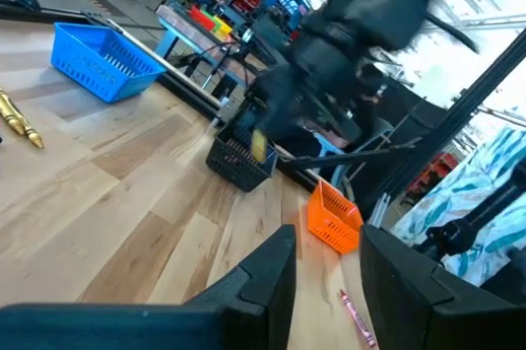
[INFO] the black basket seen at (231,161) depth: 53 centimetres
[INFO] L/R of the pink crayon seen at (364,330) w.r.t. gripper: Right
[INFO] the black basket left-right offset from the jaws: Left: 13 centimetres
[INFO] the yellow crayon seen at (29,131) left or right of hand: Left
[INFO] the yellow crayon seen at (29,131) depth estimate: 32 centimetres
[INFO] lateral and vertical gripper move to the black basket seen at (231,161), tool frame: Left: 13 centimetres, down: 9 centimetres
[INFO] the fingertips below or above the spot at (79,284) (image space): Above
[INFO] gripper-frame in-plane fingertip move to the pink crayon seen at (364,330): Right: 8 centimetres, down: 30 centimetres
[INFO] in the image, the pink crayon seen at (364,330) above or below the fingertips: Below
